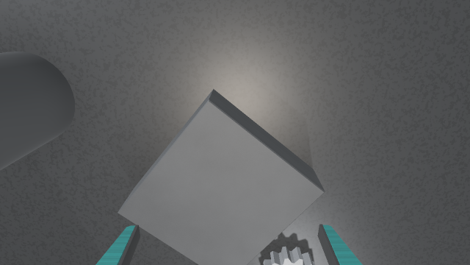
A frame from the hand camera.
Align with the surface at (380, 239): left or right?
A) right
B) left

A) right

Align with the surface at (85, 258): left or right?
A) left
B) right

A) left

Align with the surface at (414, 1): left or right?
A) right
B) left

A) right

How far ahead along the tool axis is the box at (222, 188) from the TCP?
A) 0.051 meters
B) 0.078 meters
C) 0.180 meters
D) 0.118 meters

B) 0.078 meters

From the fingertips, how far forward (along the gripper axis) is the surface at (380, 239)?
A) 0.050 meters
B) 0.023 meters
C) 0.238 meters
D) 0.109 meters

D) 0.109 meters

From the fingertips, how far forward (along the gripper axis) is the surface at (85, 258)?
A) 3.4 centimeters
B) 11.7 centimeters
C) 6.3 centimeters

B) 11.7 centimeters

